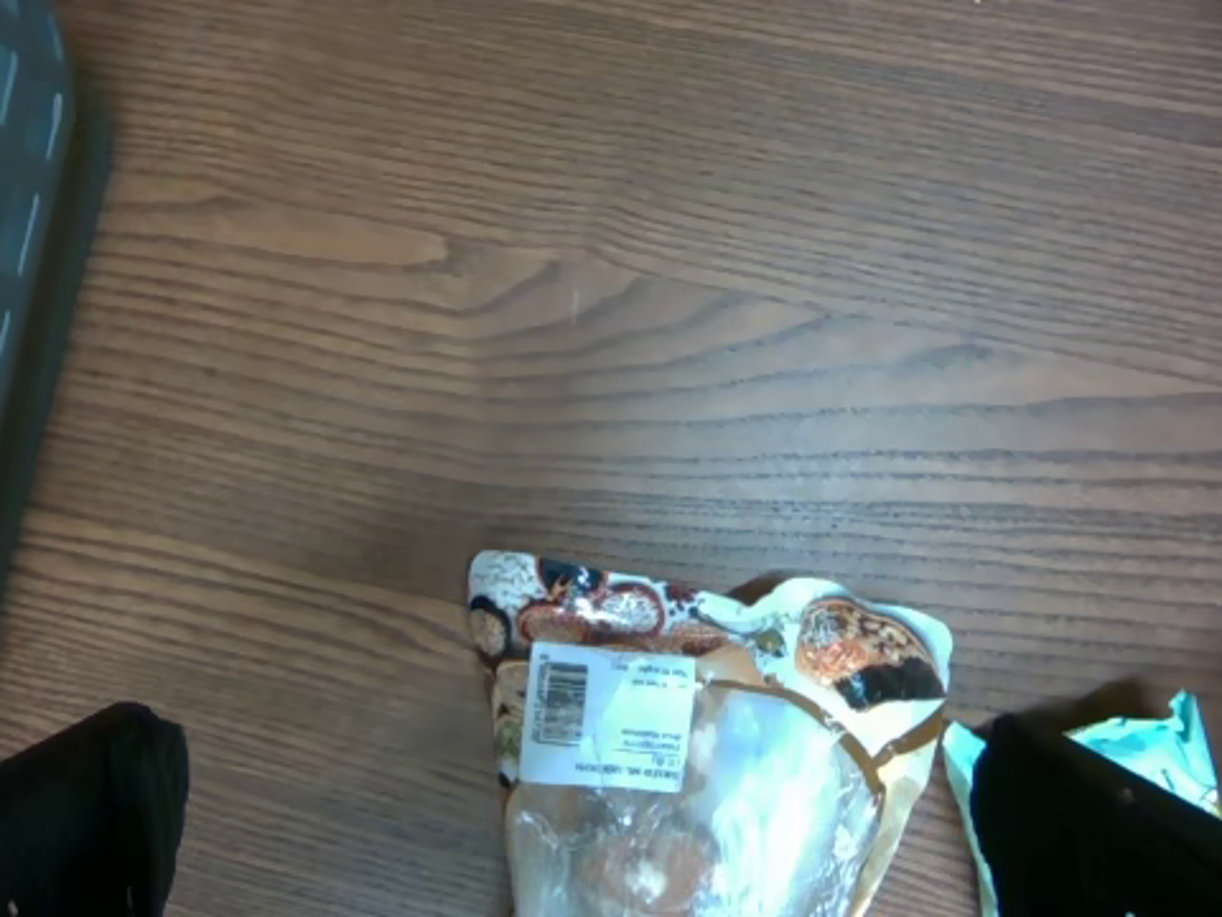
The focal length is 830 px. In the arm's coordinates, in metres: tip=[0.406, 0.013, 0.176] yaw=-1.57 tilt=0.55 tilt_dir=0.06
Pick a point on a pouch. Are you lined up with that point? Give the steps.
Pouch: pixel (693, 762)
Going straight down, the gripper lands at: (586, 619)
Error right in the image ≈ 0.032 m
Error up in the image ≈ -0.042 m
Image right, in the arm's axes = (cos(yaw), sin(yaw)) = (cos(-1.57), sin(-1.57)) = (0.001, -1.000)
Image up, in the arm's axes = (-sin(yaw), cos(yaw)) = (1.000, 0.001)
Move = error right × image right + error up × image up = 0.032 × (0.001, -1.000) + (-0.042) × (1.000, 0.001) = (-0.042, -0.032) m
New position = tip + move = (0.406, 0.013) + (-0.042, -0.032) = (0.364, -0.019) m
Length of the move = √((-0.042)² + (-0.032)²) = 0.053 m
Lined up (within 0.02 m)? 0.053 ≥ 0.02, so no
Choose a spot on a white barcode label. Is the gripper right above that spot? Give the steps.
White barcode label: pixel (563, 694)
Going straight down, the gripper lands at: (586, 619)
Error right in the image ≈ -0.006 m
Error up in the image ≈ -0.021 m
Image right, in the arm's axes = (cos(yaw), sin(yaw)) = (cos(-1.57), sin(-1.57)) = (0.001, -1.000)
Image up, in the arm's axes = (-sin(yaw), cos(yaw)) = (1.000, 0.001)
Move = error right × image right + error up × image up = -0.006 × (0.001, -1.000) + (-0.021) × (1.000, 0.001) = (-0.021, 0.006) m
New position = tip + move = (0.406, 0.013) + (-0.021, 0.006) = (0.385, 0.019) m
Length of the move = √((-0.021)² + 0.006²) = 0.022 m
Lined up (within 0.02 m)? 0.022 ≥ 0.02, so no
